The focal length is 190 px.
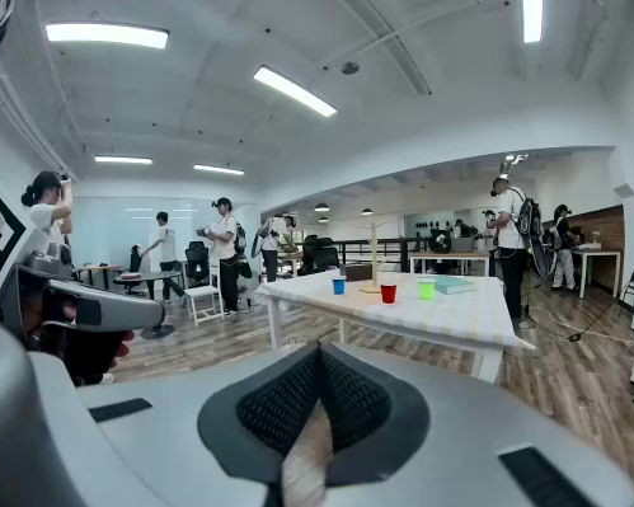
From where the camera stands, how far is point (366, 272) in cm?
131.6

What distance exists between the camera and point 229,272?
3.104 m

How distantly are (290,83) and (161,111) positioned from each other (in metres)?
3.387

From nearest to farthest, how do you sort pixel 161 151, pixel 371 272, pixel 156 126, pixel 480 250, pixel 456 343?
pixel 456 343 < pixel 371 272 < pixel 480 250 < pixel 156 126 < pixel 161 151

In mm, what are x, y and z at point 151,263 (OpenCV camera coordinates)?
(-4815, 324, 4616)

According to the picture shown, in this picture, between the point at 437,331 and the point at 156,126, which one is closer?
the point at 437,331

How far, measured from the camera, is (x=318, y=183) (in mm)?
4817

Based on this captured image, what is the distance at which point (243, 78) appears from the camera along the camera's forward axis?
2.604 meters

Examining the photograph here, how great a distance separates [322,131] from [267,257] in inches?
134.71

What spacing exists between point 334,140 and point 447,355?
465.0cm

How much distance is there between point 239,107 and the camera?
133.30 inches

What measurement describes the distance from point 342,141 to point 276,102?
67.59 inches

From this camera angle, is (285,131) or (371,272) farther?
(285,131)

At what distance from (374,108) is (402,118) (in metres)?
0.690

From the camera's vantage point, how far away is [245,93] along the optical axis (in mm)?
3005

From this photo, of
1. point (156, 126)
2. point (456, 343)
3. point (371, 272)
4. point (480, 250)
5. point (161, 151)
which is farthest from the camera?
point (161, 151)

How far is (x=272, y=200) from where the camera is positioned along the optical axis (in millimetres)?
6172

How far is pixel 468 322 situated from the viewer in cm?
52.7

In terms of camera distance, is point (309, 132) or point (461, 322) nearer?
point (461, 322)

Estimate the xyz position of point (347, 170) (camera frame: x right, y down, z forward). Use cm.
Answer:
(70.4, -190.6, 418.7)

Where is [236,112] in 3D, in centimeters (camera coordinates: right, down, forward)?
(-180.2, -314.8, 353.3)

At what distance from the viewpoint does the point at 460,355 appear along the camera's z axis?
1.465 meters

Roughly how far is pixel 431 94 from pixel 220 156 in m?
5.762
